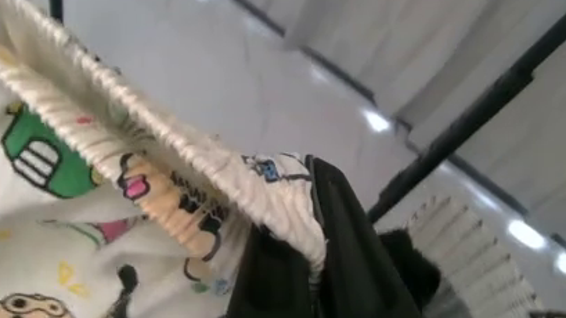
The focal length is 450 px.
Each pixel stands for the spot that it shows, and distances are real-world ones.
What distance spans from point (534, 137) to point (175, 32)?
1.167m

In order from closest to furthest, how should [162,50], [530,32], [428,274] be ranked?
[428,274]
[530,32]
[162,50]

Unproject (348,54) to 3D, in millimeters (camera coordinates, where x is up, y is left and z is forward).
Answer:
(354, -219, 1559)

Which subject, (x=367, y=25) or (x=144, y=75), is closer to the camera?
(x=144, y=75)

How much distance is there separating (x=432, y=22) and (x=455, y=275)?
2.734ft

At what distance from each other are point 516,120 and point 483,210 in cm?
31.5

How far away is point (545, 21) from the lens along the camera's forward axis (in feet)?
3.781

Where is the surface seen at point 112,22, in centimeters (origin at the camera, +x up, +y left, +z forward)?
(41.5, 52.0, 136.2)

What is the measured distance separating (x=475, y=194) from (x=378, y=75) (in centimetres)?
52.2

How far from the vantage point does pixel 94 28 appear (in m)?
1.319

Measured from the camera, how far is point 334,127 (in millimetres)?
1461

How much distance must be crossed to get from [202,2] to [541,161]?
123.0cm

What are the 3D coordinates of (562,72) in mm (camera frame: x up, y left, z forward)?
(235, -764, 1262)

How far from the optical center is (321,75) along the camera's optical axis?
158.2 cm

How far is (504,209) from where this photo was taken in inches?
60.69

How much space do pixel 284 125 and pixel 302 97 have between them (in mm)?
152

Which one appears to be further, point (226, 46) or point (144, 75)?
point (226, 46)

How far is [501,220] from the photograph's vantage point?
151.5cm

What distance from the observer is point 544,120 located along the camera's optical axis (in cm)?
136.0

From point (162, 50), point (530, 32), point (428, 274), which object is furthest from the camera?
point (162, 50)

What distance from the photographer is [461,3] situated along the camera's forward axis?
130.3cm

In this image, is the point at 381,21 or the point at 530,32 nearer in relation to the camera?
the point at 530,32

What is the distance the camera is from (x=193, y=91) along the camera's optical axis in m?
1.323
